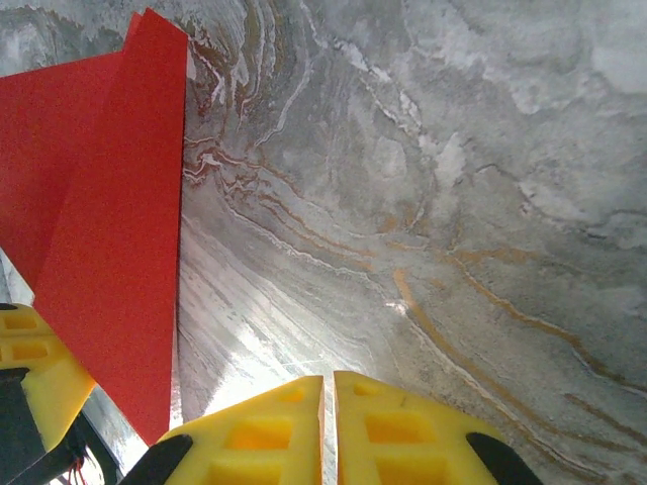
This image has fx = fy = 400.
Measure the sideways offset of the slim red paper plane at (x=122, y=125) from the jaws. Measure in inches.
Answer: Looks like 2.9 inches to the left.
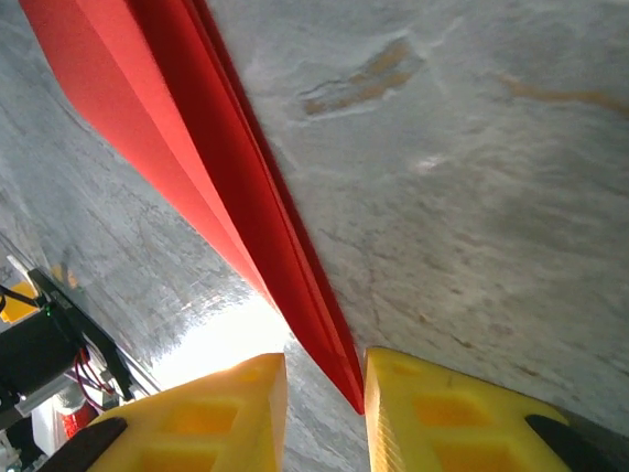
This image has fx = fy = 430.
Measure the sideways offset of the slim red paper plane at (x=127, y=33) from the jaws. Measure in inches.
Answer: Looks like 1.7 inches to the left.
